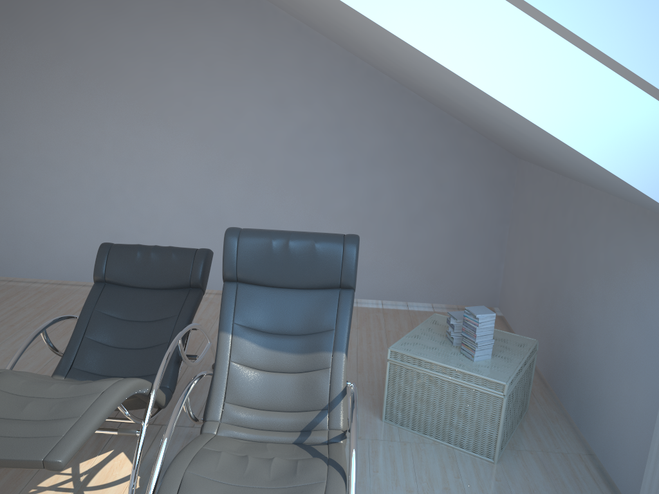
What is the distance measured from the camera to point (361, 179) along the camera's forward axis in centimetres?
533

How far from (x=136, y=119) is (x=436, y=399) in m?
3.72

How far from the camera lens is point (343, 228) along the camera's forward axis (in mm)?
5464

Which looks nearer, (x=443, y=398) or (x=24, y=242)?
(x=443, y=398)

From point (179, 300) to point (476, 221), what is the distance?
299 centimetres

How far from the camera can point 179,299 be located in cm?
363

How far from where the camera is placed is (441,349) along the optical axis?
351 cm

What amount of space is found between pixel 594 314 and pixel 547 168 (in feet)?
4.44

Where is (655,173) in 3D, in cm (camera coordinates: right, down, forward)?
(136, -31, 238)

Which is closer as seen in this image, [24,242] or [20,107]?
[20,107]

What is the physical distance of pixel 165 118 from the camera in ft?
17.3

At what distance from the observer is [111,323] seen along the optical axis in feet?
11.5

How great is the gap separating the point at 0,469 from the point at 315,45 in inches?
155

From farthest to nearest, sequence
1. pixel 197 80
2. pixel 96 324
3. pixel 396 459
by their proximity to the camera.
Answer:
pixel 197 80
pixel 96 324
pixel 396 459

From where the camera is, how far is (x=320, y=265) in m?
3.06

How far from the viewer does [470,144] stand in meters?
5.21

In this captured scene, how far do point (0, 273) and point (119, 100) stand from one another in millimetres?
2183

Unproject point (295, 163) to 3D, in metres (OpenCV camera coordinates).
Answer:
(-0.32, -0.78, 5.32)

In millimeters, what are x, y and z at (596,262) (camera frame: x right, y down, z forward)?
(1623, 92, 3472)

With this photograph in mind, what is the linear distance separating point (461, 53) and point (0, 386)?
2403 mm

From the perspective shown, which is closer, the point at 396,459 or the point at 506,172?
the point at 396,459

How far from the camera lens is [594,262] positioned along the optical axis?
3.50 metres

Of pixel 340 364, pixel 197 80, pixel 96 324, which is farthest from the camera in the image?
pixel 197 80
